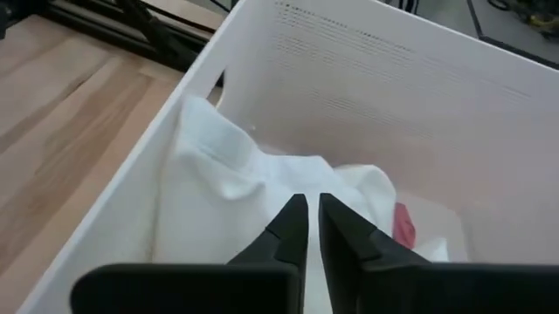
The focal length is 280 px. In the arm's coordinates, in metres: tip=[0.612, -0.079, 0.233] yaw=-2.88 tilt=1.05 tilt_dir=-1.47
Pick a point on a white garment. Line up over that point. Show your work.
White garment: pixel (245, 193)
Spot straight below the gripper: (235, 310)
Error right in the image ~ -0.022 m, after correcting for the viewing angle (in raw pixels, the point is right of the landing spot)
Error up in the image ~ 0.021 m
Image right, in the arm's axes = (cos(yaw), sin(yaw)) = (cos(-2.88), sin(-2.88)) = (-0.966, -0.259)
Image up, in the arm's axes = (-sin(yaw), cos(yaw)) = (0.259, -0.966)
Move = error right * image right + error up * image up = -0.022 * (-0.966, -0.259) + 0.021 * (0.259, -0.966) = (0.027, -0.015) m
New position = tip + move = (0.612, -0.079) + (0.027, -0.015) = (0.639, -0.094) m
Length of the move = sqrt(0.027**2 + (-0.015)**2) = 0.031 m
Lined up before the move (within 0.02 m)? 0.031 >= 0.02, so no
